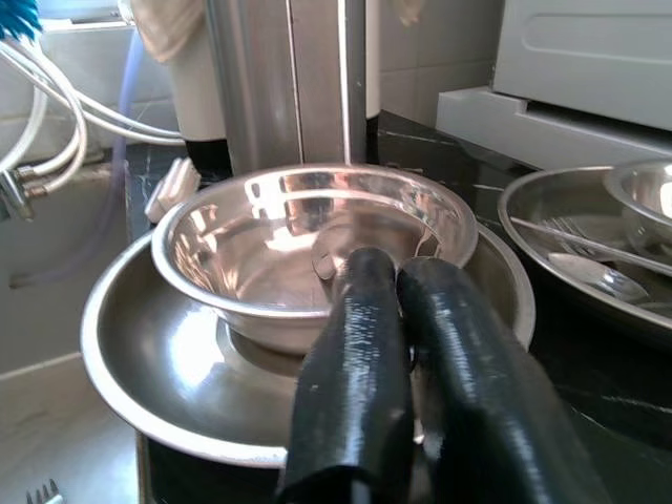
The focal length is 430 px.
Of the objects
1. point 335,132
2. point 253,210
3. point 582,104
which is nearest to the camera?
point 253,210

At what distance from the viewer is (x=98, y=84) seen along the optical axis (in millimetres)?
456

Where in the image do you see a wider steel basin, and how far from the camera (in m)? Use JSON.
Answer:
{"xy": [158, 387], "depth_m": 0.169}

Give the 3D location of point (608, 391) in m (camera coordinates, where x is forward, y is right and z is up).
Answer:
(0.173, 0.113, -0.059)

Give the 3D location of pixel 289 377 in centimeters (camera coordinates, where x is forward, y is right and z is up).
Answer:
(18.4, -2.0, -5.6)

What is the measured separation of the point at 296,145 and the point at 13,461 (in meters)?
0.43

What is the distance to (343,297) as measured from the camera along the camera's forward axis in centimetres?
7.4

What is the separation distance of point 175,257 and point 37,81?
0.994ft

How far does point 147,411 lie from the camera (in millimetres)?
142

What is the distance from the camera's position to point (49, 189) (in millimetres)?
346

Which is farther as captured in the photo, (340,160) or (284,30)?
(340,160)

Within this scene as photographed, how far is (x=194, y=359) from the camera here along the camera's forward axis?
0.19 m

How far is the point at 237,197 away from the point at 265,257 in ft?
0.12

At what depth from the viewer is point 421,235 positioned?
0.22 meters

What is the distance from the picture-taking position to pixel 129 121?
1.380 feet

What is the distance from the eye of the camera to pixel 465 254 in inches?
6.51

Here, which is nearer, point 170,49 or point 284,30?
point 284,30

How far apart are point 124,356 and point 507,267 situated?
0.563 ft
